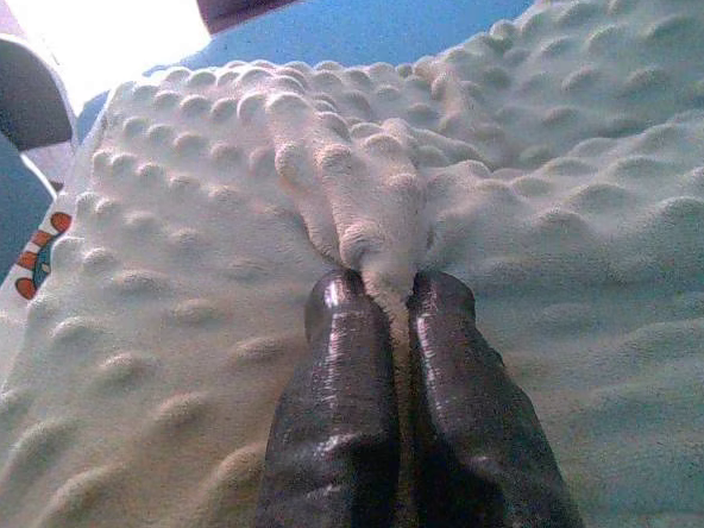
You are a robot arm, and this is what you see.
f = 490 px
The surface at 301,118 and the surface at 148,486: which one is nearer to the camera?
the surface at 148,486

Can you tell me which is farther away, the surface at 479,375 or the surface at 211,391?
the surface at 211,391

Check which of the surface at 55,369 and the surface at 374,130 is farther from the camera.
the surface at 374,130

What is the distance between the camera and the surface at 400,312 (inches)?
3.3 inches

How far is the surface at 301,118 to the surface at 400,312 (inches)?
2.9 inches

